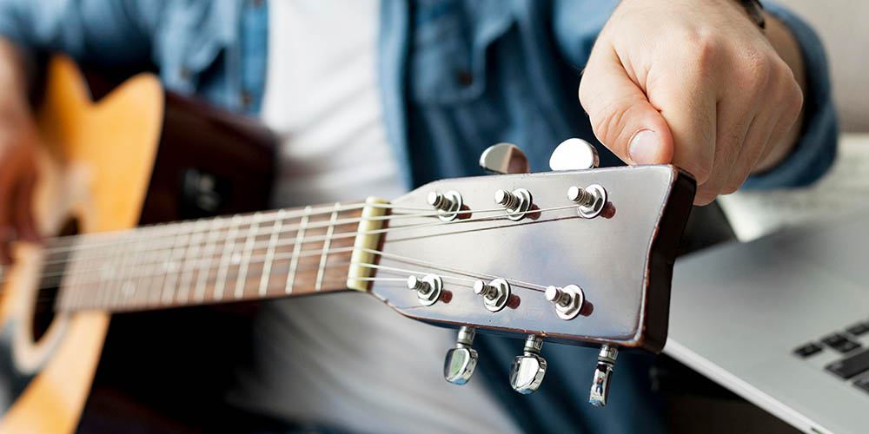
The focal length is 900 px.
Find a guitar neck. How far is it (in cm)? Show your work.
Location: (209, 260)
Edges: (40, 286), (379, 221)
Span in the image = √((379 − 40)² + (286 − 221)²) = 345 px
Physical span ≈ 27.9 cm
Distance = focal length × physical span ÷ span in the image = 900 × 27.9 ÷ 345 = 72.8 cm
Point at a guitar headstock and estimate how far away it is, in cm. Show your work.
Location: (540, 254)
Edges: (378, 262), (675, 249)
Span in the image = √((675 − 378)² + (262 − 249)²) = 297 px
Physical span ≈ 15.8 cm
Distance = focal length × physical span ÷ span in the image = 900 × 15.8 ÷ 297 = 47.9 cm
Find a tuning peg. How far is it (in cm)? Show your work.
Location: (602, 376)
Edges: (595, 406), (610, 345)
Span in the image = √((610 − 595)² + (406 − 345)²) = 63 px
Physical span ≈ 3.0 cm
Distance = focal length × physical span ÷ span in the image = 900 × 3.0 ÷ 63 = 42.9 cm
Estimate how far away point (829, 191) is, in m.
0.87
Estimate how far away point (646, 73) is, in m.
0.47
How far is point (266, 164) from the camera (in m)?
0.93
